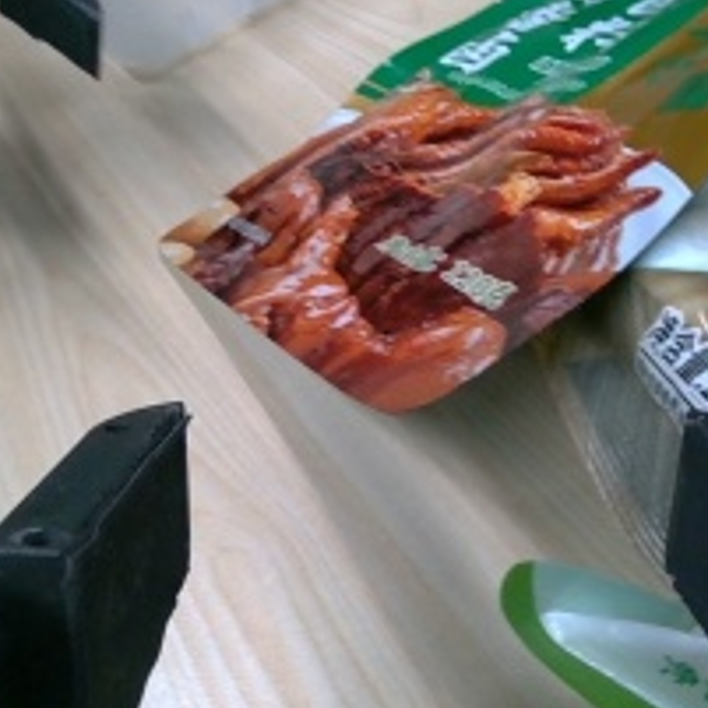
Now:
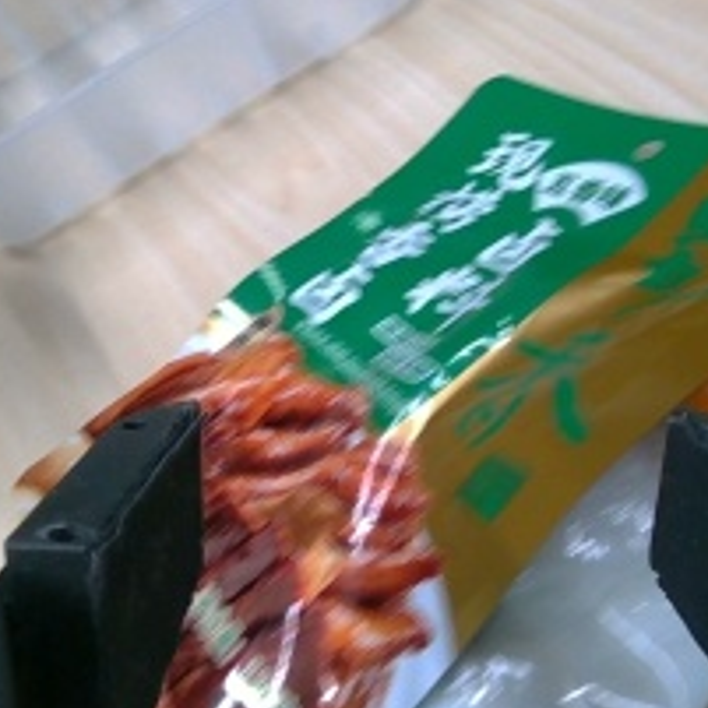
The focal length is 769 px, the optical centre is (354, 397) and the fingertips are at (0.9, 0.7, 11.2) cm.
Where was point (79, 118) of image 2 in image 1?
out of view
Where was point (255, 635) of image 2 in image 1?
[456, 249]
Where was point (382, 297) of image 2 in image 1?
[534, 47]
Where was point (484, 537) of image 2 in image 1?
[696, 122]
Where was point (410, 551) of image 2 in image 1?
[613, 163]
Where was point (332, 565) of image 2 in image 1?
[533, 186]
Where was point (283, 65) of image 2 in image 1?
out of view
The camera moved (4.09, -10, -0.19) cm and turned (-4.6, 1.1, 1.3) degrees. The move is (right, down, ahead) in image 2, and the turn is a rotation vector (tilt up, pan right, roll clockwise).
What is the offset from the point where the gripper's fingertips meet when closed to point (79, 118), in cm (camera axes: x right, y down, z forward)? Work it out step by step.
Same point in image 1: out of view, so can't triangulate
Depth by eye ≈ 27.6 cm
Right of the camera ≈ -10.0 cm
Down from the camera ≈ -10.1 cm
From the fingertips = (right, down, depth) - fingertips = (-10.0, -10.1, 27.6) - (0.9, 0.7, 11.2) = (-10.9, -10.8, 16.4) cm
Between the fingers? no
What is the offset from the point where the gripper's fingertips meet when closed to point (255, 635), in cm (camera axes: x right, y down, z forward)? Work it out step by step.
Same point in image 1: (456, 249)
Lens distortion: small
Without the rotation = (456, 249) rotated by (4.6, -1.1, -1.3) degrees = (439, 182)
Disparity in y = 182 - 635 = -453 px
Pixels from centre = 182 - 397 = -215 px
Depth = (focal length × move down - pixels from centre × move ahead) / disparity = (769 × (-10) - (-215) × (-0.19)) / (-453) = (-7690 - 40.85) / (-453) = -7730.85 / (-453) = 17.1 cm
Right of the camera = (x - centre x) × depth / focal length = (255 - 354) × 17.1 / 769 = -2.2 cm
Down from the camera = (y - centre y) × depth / focal length = (635 - 397) × 17.1 / 769 = 5.3 cm
From the fingertips = (right, down, depth) - fingertips = (-2.2, 5.3, 17.1) - (0.9, 0.7, 11.2) = (-3.1, 4.6, 5.9) cm
Between the fingers? no
